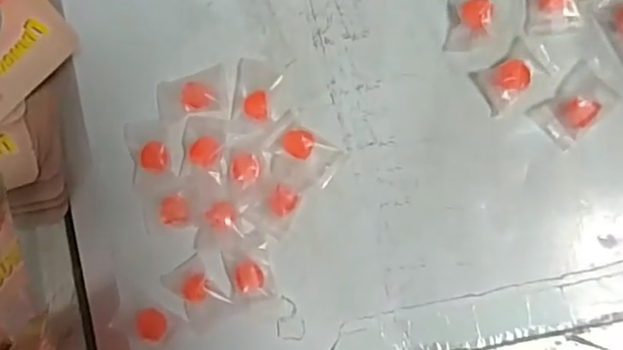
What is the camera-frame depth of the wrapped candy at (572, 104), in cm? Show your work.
Edges: (545, 133), (602, 78)
Real size across the line of sight ≈ 5.1 cm
Size in pixels = √((602 − 545)² + (133 − 78)²) = 79 px
Focal length ≈ 570 px
Depth = focal length × real size / size in pixels = 570 × 5.1 / 79 = 36.8 cm
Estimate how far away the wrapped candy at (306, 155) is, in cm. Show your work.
Edges: (272, 140), (330, 179)
Real size across the line of sight ≈ 4.8 cm
Size in pixels = √((330 − 272)² + (179 − 140)²) = 70 px
Depth = focal length × real size / size in pixels = 570 × 4.8 / 70 = 39.1 cm
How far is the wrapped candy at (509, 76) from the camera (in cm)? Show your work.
Edges: (481, 96), (538, 53)
Real size across the line of sight ≈ 4.7 cm
Size in pixels = √((538 − 481)² + (96 − 53)²) = 71 px
Depth = focal length × real size / size in pixels = 570 × 4.7 / 71 = 37.7 cm
